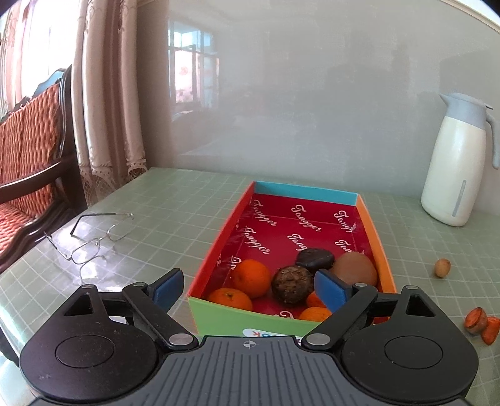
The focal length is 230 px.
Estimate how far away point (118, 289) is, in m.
0.230
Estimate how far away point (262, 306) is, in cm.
21.8
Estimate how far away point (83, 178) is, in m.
0.546
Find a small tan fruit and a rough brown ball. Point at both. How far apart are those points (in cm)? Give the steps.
Small tan fruit: pixel (443, 265), depth ≈ 23.0 cm
Rough brown ball: pixel (292, 285), depth ≈ 21.5 cm
Gap across the image ≈ 22.1 cm
Depth gap = 23.0 - 21.5 = 1.5 cm
Distance = √(gap across the image² + depth gap²) = √(22.1² + 1.5²) = 22.2 cm
